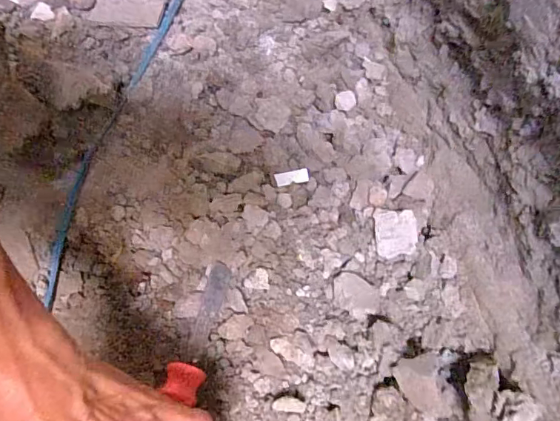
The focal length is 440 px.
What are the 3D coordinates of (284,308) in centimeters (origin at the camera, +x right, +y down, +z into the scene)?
(0.5, 9.7, 43.2)

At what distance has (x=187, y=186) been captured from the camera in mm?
494

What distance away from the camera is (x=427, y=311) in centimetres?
43.2

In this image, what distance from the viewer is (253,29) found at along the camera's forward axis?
56.3cm

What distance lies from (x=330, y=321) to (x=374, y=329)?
4.3cm

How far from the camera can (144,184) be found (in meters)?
0.494

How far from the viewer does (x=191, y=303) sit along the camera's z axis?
0.439 metres

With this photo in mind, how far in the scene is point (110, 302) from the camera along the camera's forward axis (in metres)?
0.437

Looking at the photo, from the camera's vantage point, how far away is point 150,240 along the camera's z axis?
18.46 inches

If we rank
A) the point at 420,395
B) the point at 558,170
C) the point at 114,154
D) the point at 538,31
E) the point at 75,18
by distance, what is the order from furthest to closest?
the point at 75,18, the point at 114,154, the point at 420,395, the point at 558,170, the point at 538,31

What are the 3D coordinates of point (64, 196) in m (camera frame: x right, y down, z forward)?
(-0.239, -0.016, 0.484)

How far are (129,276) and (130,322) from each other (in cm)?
4.7

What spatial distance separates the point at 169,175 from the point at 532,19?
37.0 centimetres

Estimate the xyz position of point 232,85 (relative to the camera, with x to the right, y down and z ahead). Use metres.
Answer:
(-0.057, -0.152, 0.532)

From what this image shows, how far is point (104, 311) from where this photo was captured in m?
0.432

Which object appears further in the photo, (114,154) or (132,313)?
(114,154)

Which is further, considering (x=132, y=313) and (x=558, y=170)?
(x=132, y=313)

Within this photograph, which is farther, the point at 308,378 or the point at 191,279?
the point at 191,279

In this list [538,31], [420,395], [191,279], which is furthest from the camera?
[191,279]

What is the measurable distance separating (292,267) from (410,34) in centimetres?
28.8

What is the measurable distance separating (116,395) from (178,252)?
191 mm

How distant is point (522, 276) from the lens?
1.333ft

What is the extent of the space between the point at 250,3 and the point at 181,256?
0.360 meters
